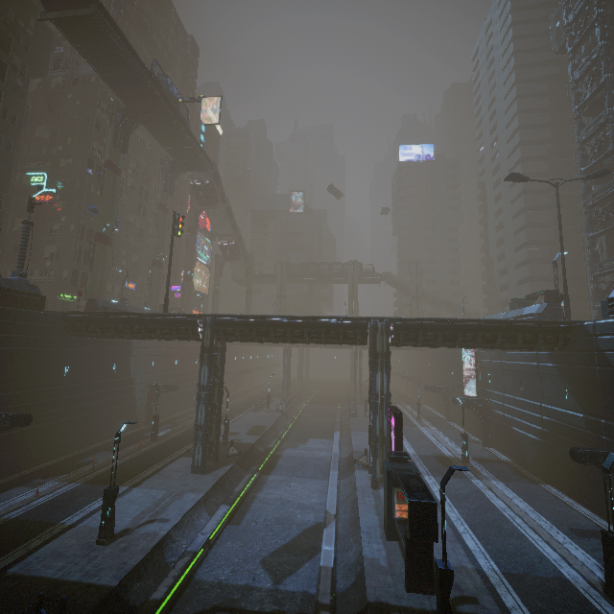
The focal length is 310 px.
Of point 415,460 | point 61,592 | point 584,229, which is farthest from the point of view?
point 584,229

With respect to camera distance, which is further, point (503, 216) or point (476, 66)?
point (476, 66)

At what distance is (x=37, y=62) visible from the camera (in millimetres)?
34875

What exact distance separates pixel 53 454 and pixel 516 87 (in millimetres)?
82969

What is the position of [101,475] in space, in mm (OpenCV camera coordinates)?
(-15155, 12400, 22609)

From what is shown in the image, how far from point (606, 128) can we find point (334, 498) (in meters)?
47.1

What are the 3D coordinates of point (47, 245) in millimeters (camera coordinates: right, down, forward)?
(-32624, -7779, 38594)

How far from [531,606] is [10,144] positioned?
53228 millimetres

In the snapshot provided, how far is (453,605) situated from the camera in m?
11.9

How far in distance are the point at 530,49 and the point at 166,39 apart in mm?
67903

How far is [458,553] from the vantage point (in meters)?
15.0

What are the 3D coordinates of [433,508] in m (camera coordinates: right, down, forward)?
(4.99, 7.99, 12.14)

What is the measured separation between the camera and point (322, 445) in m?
34.9

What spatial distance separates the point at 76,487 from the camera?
809 inches

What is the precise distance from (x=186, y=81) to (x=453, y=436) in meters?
81.2

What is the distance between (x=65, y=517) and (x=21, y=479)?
8.11 metres

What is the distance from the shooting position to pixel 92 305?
31062 millimetres

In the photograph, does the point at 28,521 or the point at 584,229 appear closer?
the point at 28,521

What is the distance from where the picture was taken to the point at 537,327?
21.4 m

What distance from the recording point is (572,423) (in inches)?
829

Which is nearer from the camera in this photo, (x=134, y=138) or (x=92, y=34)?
(x=92, y=34)

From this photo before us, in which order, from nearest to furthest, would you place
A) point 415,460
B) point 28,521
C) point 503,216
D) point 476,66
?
point 28,521
point 415,460
point 503,216
point 476,66

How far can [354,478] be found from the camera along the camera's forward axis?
24.0 meters
